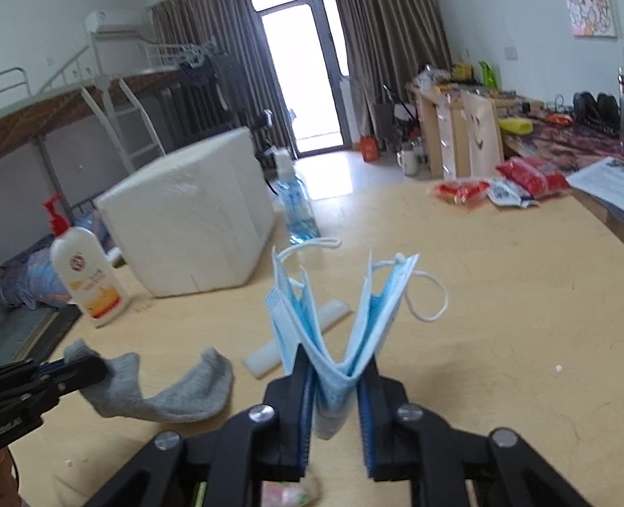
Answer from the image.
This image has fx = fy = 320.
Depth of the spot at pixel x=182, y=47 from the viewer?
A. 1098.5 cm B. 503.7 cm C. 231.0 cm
C.
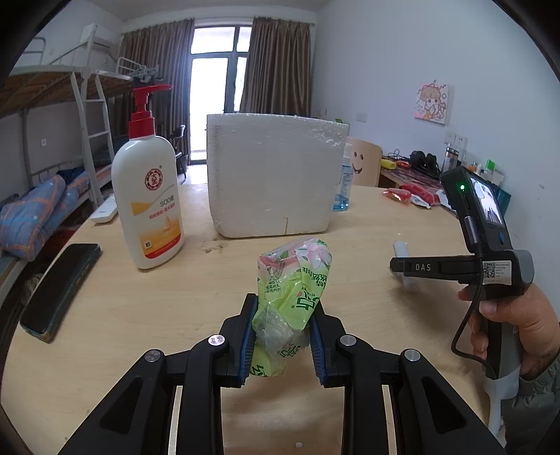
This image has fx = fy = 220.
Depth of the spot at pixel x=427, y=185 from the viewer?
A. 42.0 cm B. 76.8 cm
B.
